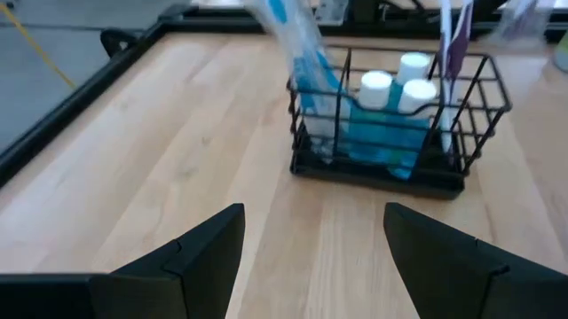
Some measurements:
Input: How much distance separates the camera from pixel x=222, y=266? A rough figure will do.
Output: around 0.08 m
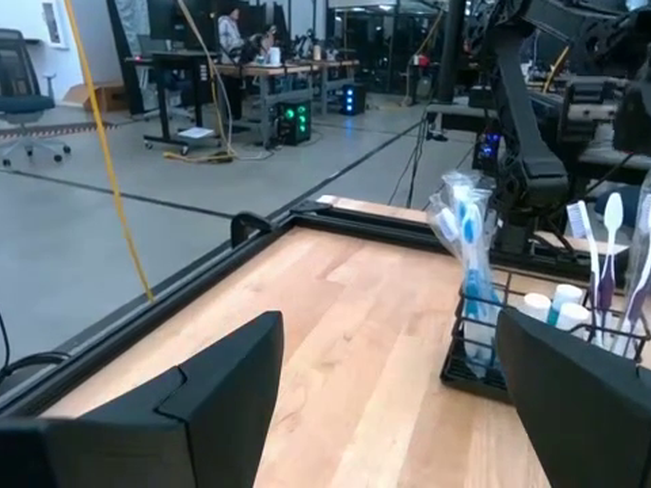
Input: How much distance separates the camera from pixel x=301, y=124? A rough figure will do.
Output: around 5.16 m
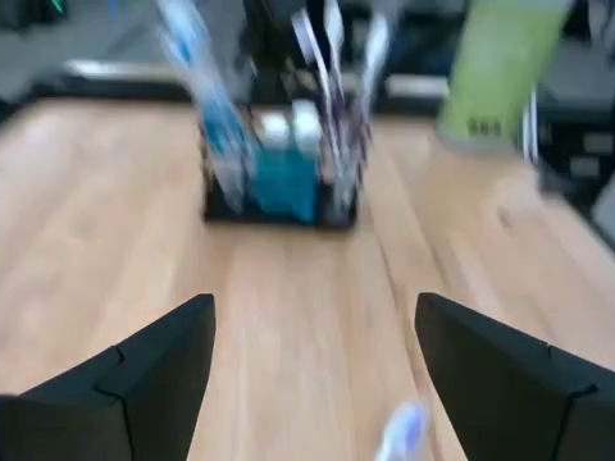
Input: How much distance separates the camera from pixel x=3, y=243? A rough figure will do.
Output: around 0.36 m
